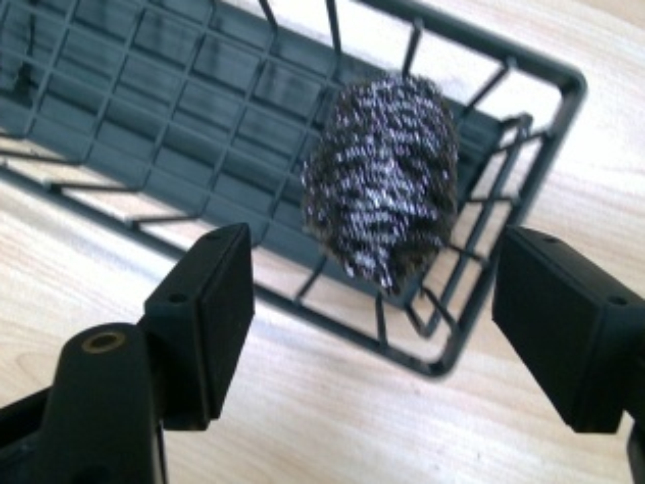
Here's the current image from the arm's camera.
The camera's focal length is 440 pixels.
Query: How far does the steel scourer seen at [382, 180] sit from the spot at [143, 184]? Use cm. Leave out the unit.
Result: 12.5
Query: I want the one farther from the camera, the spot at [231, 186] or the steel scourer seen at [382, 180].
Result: spot at [231, 186]
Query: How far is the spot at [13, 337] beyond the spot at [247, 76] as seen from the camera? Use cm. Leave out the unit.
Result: 5.2
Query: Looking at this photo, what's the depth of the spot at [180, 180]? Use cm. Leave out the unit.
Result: 20.7
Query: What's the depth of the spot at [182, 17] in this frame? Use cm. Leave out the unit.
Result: 19.7
